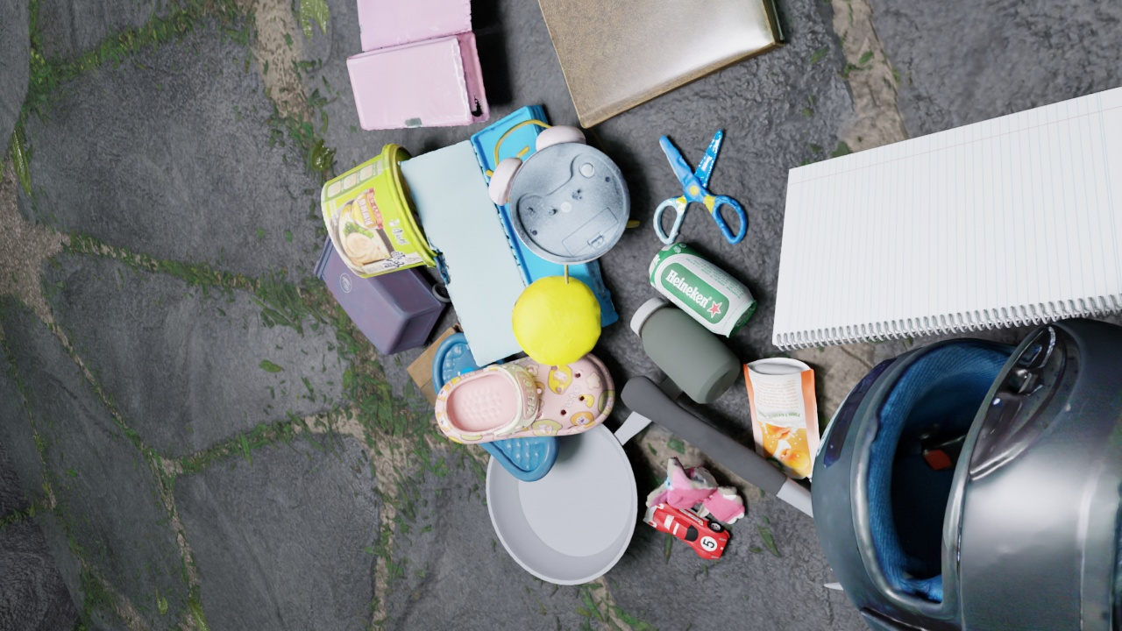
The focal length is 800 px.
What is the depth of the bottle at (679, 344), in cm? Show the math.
Opposite edges: (641, 305), (726, 391)
Physical span ≈ 11.8 cm
Apparent span = √((726 - 641)² + (391 - 305)²) = 121 px
Distance = focal length · physical span / apparent span = 800 · 11.8 / 121 = 78.0 cm
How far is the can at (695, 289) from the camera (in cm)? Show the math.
Opposite edges: (656, 254), (746, 322)
Physical span ≈ 10.9 cm
Apparent span = √((746 - 656)² + (322 - 254)²) = 113 px
Distance = focal length · physical span / apparent span = 800 · 10.9 / 113 = 77.2 cm
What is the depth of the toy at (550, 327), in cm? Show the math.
Opposite edges: (556, 276), (556, 366)
Physical span ≈ 9.3 cm
Apparent span = 366 - 276 = 90 px
Distance = focal length · physical span / apparent span = 800 · 9.3 / 90 = 82.7 cm
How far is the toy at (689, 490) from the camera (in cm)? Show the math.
Opposite edges: (645, 502), (744, 505)
Physical span ≈ 10.3 cm
Apparent span = √((744 - 645)² + (505 - 502)²) = 99 px
Distance = focal length · physical span / apparent span = 800 · 10.3 / 99 = 83.2 cm
